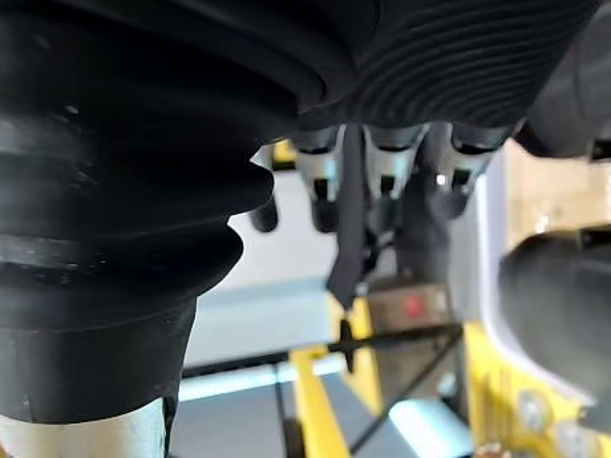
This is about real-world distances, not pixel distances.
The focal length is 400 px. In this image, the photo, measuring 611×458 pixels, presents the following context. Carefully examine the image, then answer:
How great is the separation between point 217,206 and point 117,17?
26 millimetres

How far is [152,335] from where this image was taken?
65mm

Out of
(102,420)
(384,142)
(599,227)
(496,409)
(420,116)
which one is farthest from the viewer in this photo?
(496,409)

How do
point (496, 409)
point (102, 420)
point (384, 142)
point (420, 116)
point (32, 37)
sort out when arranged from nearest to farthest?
1. point (32, 37)
2. point (102, 420)
3. point (420, 116)
4. point (384, 142)
5. point (496, 409)

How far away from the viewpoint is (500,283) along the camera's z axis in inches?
13.31

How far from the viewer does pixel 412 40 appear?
7.5 centimetres

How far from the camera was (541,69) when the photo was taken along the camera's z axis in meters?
0.085

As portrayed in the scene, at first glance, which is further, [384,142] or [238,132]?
[384,142]

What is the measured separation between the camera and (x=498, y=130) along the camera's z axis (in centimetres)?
11.0

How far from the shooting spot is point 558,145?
266mm

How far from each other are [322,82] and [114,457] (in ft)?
0.248

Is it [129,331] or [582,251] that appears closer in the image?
[129,331]

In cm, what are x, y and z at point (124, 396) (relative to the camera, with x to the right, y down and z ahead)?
(-3.1, 2.8, 6.6)

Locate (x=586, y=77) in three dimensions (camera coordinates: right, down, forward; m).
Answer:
(0.159, -0.086, 0.231)

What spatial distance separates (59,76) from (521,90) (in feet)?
0.289

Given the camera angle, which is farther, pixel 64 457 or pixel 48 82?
pixel 64 457

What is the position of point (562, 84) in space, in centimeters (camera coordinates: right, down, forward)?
(15.7, -8.8, 24.9)

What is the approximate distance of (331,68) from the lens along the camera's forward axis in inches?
2.68

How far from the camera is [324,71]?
0.068 m

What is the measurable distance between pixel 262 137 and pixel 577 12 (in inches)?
2.27

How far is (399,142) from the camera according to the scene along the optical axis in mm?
141

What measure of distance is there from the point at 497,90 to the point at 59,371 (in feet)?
0.324

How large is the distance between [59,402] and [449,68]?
0.091 m
